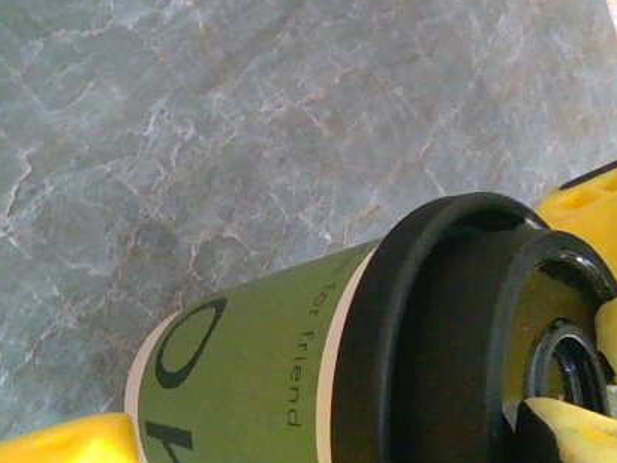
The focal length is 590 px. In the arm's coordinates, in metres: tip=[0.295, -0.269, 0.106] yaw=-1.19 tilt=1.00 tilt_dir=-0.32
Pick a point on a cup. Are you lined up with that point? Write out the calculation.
Cup: pixel (259, 414)
Where the gripper would land, going straight down: (319, 439)
Gap right in the picture ≈ 0.001 m
Gap up in the picture ≈ 0.004 m
Picture right, in the arm's axes = (cos(yaw), sin(yaw)) = (cos(-1.19), sin(-1.19)) = (0.372, -0.928)
Picture up, in the arm's axes = (-sin(yaw), cos(yaw)) = (0.928, 0.372)
Move = gap right × picture right + gap up × picture up = 0.001 × (0.372, -0.928) + 0.004 × (0.928, 0.372) = (0.004, 0.001) m
New position = tip + move = (0.295, -0.269) + (0.004, 0.001) = (0.299, -0.268) m
Distance to move = √(0.004² + 0.001²) = 0.004 m
Lined up (within 0.02 m)? 0.004 < 0.02, so yes
